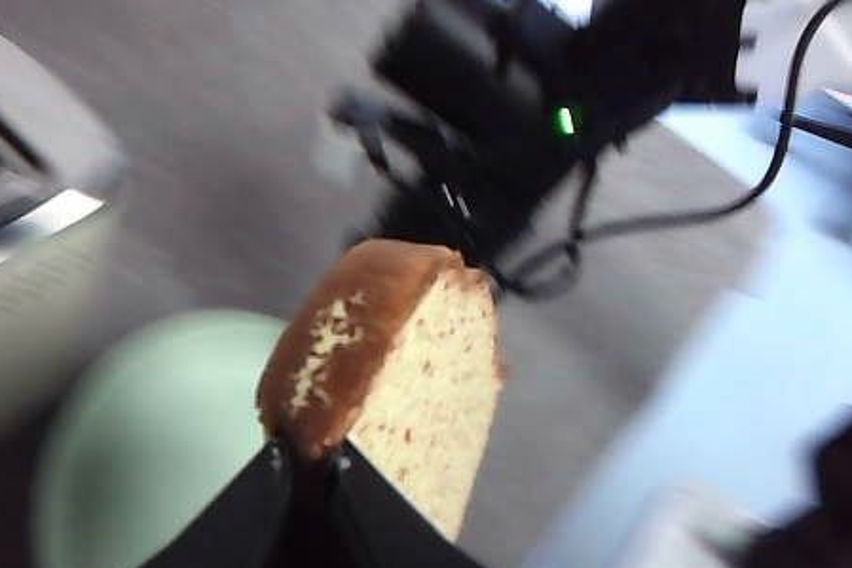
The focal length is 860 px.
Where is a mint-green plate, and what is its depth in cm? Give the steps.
Location: (152, 432)
Edge pixels: (33, 557), (263, 315)
Apparent size = √((263 − 33)² + (557 − 315)²) = 334 px
Real size ≈ 21.3 cm
Depth = focal length × real size / apparent size = 860 × 21.3 / 334 = 54.8 cm
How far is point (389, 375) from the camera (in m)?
0.131
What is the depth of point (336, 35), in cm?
86.5
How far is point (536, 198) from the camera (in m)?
0.454
